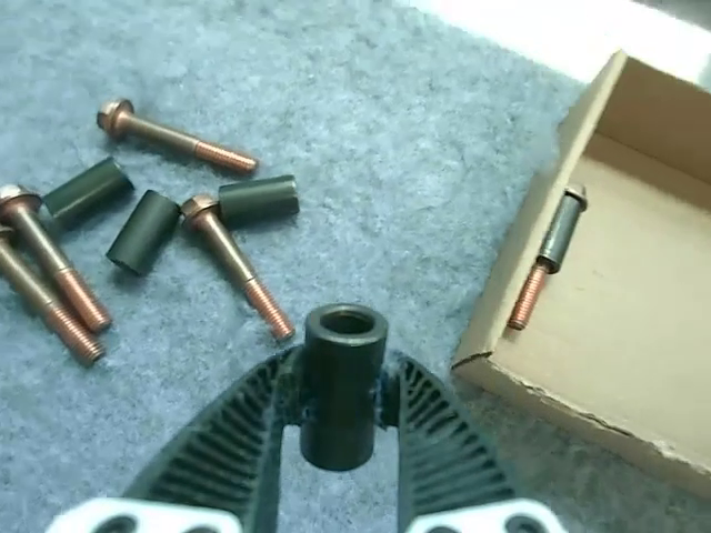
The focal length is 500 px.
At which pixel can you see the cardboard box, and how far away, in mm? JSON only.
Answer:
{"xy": [667, 368], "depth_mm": 227}

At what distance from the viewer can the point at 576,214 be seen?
230mm

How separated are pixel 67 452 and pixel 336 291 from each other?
4.90 inches

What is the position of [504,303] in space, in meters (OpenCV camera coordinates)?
(0.048, 0.013, 0.177)

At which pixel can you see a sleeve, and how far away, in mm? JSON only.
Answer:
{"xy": [550, 255], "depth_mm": 221}

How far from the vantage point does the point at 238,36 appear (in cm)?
26.6

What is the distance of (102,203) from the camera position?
22.3 cm

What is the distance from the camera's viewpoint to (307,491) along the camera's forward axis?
0.200m

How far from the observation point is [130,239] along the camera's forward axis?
212 millimetres

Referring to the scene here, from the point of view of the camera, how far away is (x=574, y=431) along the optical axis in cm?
20.3

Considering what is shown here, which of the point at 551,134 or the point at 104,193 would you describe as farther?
the point at 551,134

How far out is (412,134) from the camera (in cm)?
25.6

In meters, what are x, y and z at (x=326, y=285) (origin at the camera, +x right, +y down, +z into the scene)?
(-0.019, 0.008, 0.227)

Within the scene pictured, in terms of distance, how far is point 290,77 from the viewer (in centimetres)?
26.0

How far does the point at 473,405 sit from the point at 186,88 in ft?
0.676

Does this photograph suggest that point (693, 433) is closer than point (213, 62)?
Yes

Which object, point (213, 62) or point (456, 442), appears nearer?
point (456, 442)

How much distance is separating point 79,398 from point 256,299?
80 millimetres

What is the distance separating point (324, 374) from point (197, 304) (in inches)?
4.93
